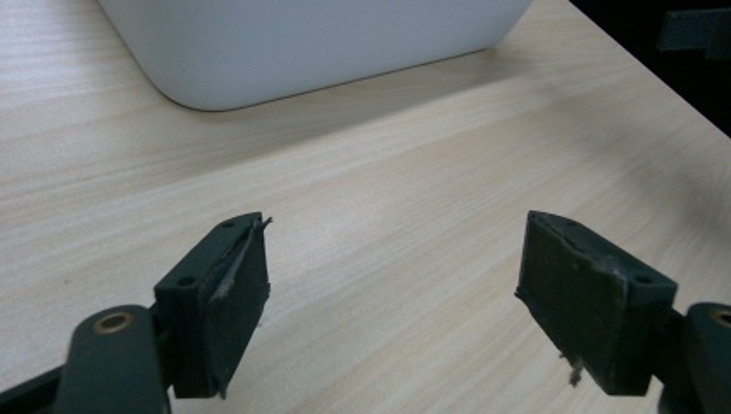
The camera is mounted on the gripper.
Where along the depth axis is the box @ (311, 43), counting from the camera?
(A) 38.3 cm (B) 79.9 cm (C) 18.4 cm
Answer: C
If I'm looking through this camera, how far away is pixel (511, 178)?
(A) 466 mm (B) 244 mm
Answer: B
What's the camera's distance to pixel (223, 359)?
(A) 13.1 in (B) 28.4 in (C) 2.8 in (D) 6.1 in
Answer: C
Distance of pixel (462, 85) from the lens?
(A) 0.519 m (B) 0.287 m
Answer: B
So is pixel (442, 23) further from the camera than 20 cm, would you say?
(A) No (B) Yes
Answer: B
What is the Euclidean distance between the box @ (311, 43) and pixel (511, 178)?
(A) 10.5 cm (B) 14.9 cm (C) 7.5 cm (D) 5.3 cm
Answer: B
